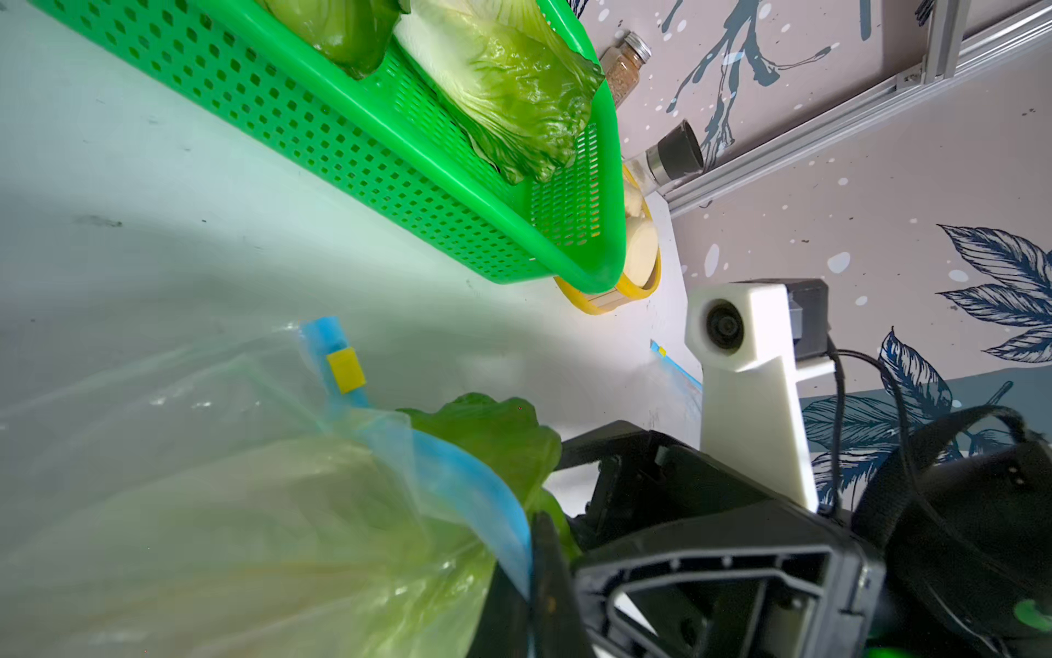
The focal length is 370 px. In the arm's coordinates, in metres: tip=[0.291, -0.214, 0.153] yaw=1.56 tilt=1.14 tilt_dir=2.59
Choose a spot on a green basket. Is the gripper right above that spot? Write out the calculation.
Green basket: at (370, 133)
Spot straight below the gripper: (310, 516)
Gap right in the picture ≈ -0.041 m, after correcting for the viewing angle (in raw pixels, the point is right of the landing spot)
Gap up in the picture ≈ 0.136 m
Picture right, in the arm's axes = (cos(yaw), sin(yaw)) = (cos(1.56), sin(1.56)) = (0.011, 1.000)
Picture up, in the arm's axes = (-sin(yaw), cos(yaw)) = (-1.000, 0.011)
Move = gap right * picture right + gap up * picture up = -0.041 * (0.011, 1.000) + 0.136 * (-1.000, 0.011) = (-0.136, -0.040) m
Goal = tip + move = (0.291, -0.214) + (-0.136, -0.040) = (0.155, -0.254) m
Length of the move = sqrt((-0.136)^2 + (-0.040)^2) = 0.142 m
Lined up (within 0.02 m)? 0.142 >= 0.02, so no
